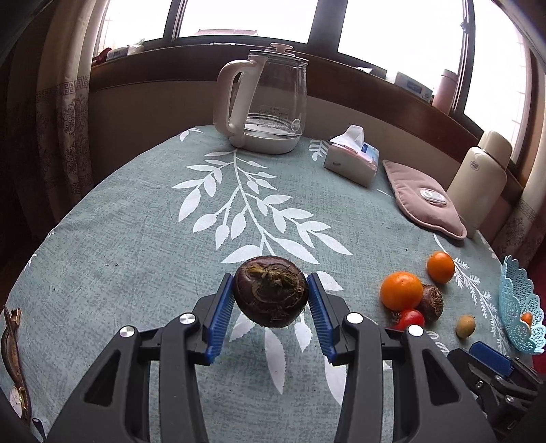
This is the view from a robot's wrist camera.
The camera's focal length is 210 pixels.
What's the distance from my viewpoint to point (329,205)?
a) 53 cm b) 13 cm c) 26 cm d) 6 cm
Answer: c)
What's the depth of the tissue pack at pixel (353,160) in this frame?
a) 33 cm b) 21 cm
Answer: a)
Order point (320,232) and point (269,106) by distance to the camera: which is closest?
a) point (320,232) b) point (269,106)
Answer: a)
